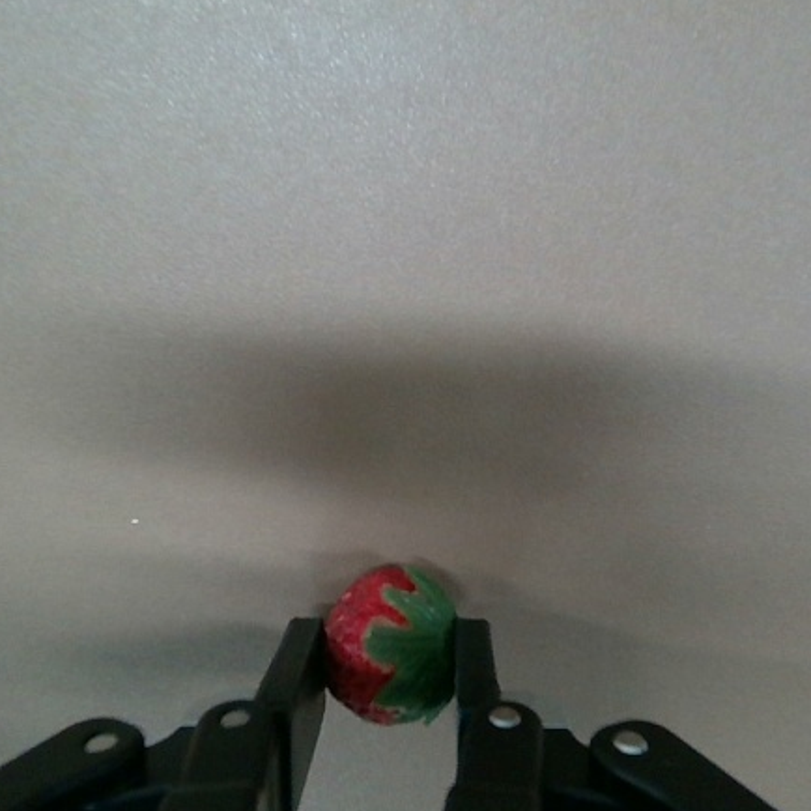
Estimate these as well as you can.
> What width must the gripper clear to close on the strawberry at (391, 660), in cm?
About 2.5 centimeters.
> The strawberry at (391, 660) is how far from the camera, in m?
About 0.142 meters.
